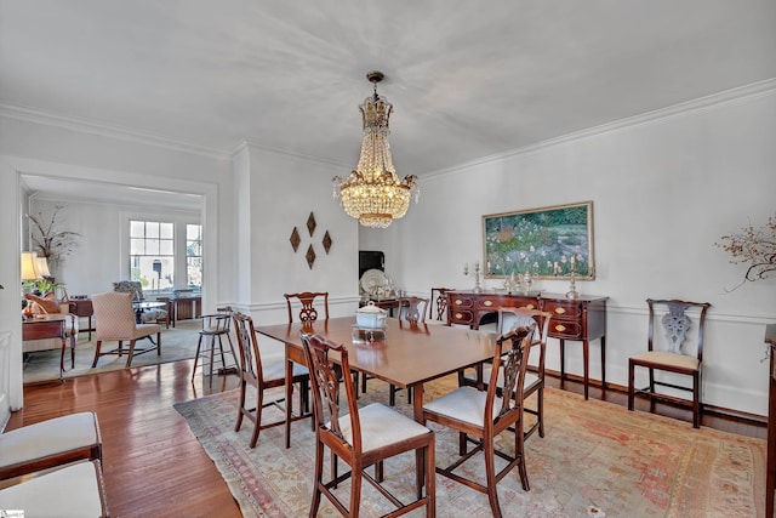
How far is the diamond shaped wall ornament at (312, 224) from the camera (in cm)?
479.3
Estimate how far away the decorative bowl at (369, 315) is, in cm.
275.4
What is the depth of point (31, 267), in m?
3.934
